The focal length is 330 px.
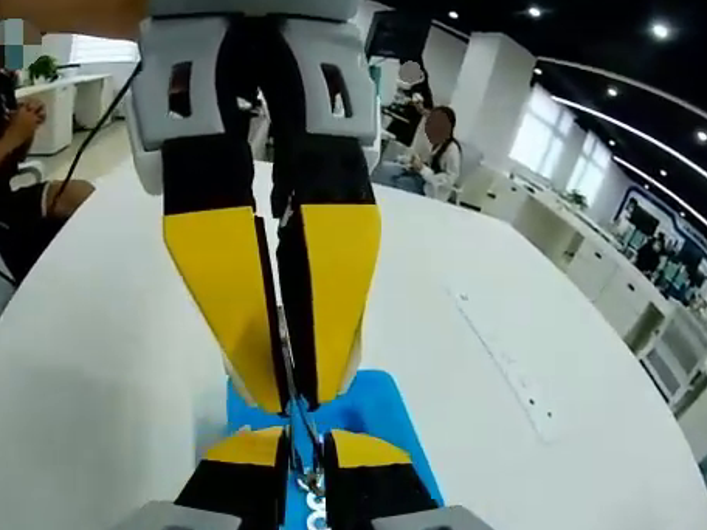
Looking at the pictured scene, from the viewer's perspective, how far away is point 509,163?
14.564 ft

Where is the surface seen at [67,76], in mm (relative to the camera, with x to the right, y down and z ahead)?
(-3243, -2363, 2263)

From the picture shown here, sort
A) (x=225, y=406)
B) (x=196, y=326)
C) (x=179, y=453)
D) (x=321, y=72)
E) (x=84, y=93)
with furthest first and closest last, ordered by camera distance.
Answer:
(x=84, y=93) > (x=196, y=326) > (x=225, y=406) > (x=179, y=453) > (x=321, y=72)

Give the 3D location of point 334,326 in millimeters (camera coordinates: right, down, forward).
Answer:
(-4, 14, 73)

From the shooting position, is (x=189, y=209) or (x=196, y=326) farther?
(x=196, y=326)

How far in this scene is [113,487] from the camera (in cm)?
13.1

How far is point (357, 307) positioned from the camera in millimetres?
75

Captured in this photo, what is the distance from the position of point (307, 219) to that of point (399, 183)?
220.9 cm

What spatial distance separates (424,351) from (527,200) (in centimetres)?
299.2

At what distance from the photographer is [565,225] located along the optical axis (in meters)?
2.721

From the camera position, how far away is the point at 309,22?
95 mm

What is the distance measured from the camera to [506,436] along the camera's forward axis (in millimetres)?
289

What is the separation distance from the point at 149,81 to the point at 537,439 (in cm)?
43.3

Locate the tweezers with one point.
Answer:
(295, 439)

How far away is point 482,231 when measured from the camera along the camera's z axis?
0.881 metres

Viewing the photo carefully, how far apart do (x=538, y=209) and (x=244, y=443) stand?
129.93 inches

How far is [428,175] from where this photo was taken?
7.326 feet

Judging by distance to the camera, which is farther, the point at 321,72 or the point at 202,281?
the point at 321,72
